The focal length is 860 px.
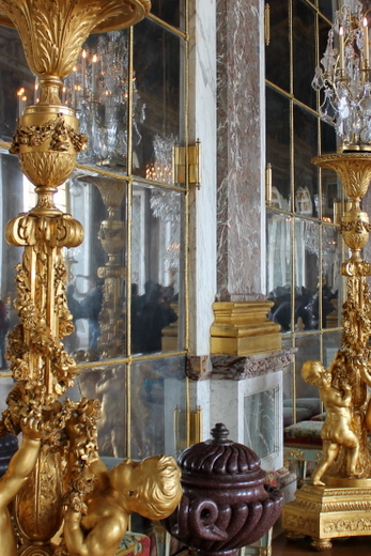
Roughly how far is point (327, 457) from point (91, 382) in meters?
1.80

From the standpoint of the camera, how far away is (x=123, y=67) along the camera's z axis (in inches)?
185

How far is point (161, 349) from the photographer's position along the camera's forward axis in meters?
4.99

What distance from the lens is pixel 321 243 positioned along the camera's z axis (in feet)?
26.0

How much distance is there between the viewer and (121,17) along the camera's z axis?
8.51 ft

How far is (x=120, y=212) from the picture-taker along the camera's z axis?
4.69 metres

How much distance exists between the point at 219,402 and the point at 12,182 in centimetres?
221

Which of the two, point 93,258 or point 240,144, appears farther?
point 240,144

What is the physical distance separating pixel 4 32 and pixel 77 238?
1.66 meters

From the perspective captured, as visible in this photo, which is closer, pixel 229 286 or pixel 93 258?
pixel 93 258

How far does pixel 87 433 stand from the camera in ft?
8.19

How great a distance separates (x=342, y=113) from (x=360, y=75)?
0.26 metres

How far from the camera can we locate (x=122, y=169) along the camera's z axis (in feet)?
15.4

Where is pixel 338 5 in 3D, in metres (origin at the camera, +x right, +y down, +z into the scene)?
(1.56, -2.78, 8.54)

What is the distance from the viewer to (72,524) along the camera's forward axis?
242 cm

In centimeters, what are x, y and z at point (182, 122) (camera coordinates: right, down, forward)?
(-2, -96, 527)

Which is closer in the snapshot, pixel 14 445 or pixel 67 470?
pixel 67 470

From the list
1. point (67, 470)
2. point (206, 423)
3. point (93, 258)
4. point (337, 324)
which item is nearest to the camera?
point (67, 470)

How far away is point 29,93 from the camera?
13.0 feet

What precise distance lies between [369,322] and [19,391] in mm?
3377

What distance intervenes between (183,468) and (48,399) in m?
1.67

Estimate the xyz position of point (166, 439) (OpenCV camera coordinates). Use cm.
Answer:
(-11, 93, 504)

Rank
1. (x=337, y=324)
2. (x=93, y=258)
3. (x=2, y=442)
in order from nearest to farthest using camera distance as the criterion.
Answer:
(x=2, y=442) < (x=93, y=258) < (x=337, y=324)
